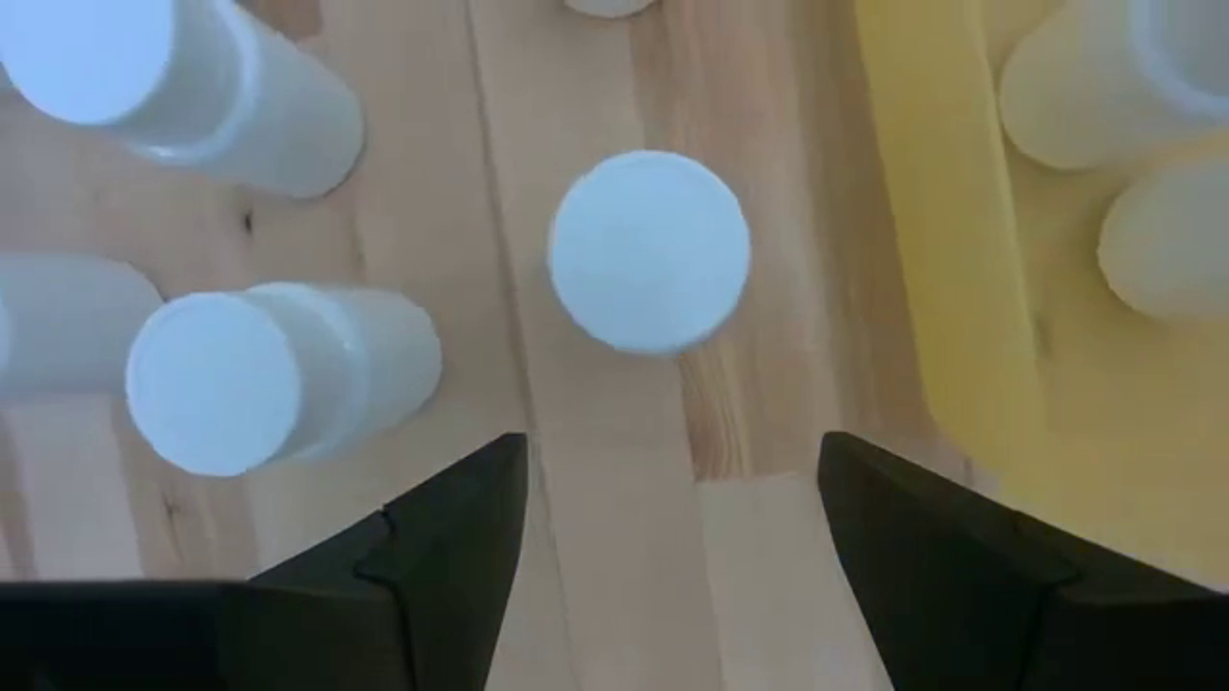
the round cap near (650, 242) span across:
34 mm
